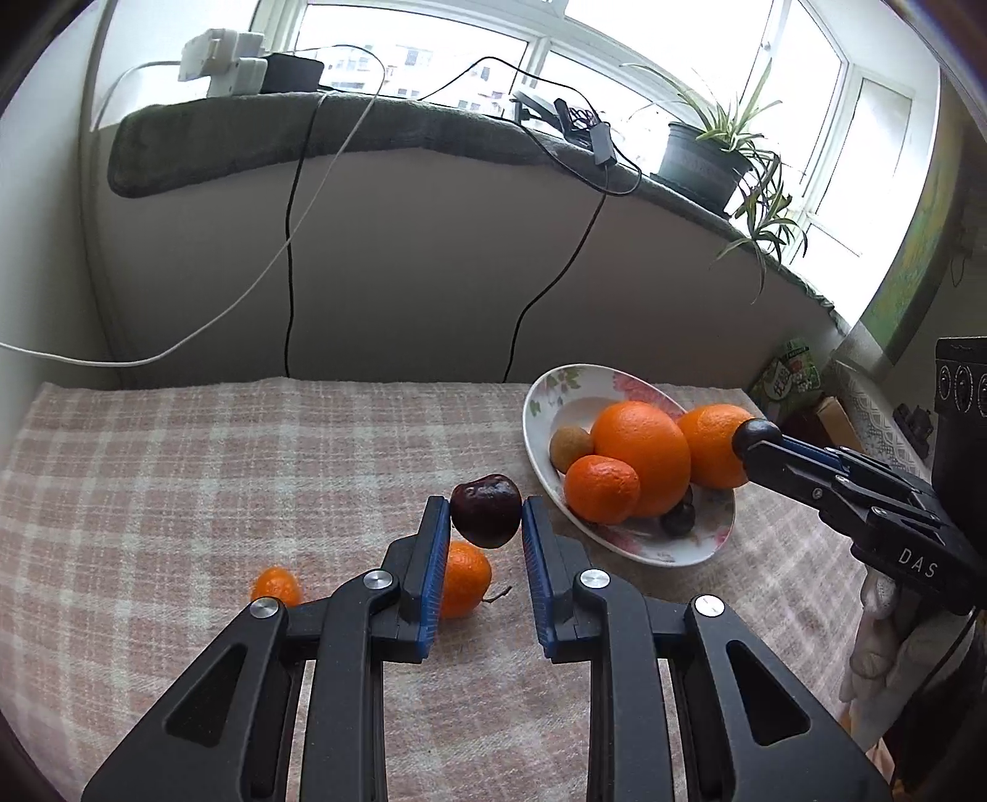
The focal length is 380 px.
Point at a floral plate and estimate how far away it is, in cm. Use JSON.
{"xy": [546, 395], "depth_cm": 26.8}
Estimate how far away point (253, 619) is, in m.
0.060
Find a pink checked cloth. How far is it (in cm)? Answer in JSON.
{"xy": [246, 468], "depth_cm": 18.7}
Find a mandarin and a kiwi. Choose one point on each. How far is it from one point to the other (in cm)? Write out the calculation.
Mandarin: pixel (601, 488), depth ≈ 17.7 cm
Kiwi: pixel (570, 445), depth ≈ 22.0 cm
Difference in the image plane ≈ 1.9 cm
Depth difference = 22.0 - 17.7 = 4.3 cm
Total distance = √(difference in the image plane² + depth difference²) = √(1.9² + 4.3²) = 4.7 cm
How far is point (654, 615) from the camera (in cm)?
6.8
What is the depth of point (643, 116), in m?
0.898
